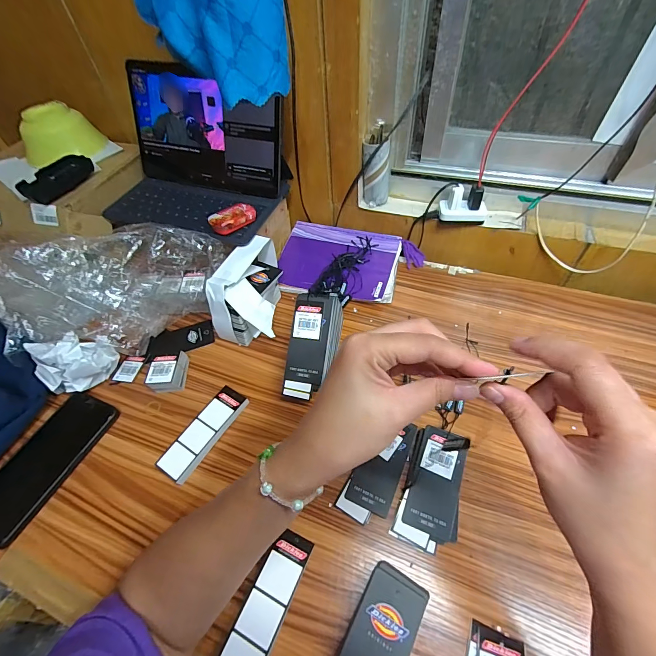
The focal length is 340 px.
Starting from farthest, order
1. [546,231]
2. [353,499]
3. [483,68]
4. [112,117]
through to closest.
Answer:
[112,117] → [546,231] → [483,68] → [353,499]

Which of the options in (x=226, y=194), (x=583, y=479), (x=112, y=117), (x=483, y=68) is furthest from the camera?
(x=112, y=117)

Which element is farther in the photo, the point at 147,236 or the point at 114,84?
the point at 114,84

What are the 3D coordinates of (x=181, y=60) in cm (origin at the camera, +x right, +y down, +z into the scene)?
(-16.6, -30.4, 38.7)

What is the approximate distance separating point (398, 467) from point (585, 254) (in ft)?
1.43

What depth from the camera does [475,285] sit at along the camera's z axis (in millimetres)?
564

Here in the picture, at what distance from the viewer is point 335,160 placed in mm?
552

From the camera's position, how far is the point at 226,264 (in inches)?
19.03

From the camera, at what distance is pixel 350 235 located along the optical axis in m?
0.62

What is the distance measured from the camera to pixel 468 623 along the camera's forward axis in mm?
305

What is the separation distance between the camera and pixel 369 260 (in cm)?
58.4

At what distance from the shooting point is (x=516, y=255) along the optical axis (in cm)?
56.2

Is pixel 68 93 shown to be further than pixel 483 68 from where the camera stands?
Yes

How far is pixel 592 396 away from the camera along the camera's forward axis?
15.9 cm

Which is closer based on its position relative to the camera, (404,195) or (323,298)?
(323,298)

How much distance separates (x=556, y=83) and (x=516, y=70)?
5.7 centimetres

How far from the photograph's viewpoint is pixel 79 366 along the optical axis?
423 millimetres

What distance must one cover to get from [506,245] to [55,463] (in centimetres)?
73.4

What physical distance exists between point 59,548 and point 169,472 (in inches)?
5.09

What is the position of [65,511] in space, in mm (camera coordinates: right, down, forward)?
(-296, 207, 385)

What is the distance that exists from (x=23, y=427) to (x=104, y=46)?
0.58 metres

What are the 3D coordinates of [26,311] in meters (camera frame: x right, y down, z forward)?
(-0.396, -0.021, 0.448)

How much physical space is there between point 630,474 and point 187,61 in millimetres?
526
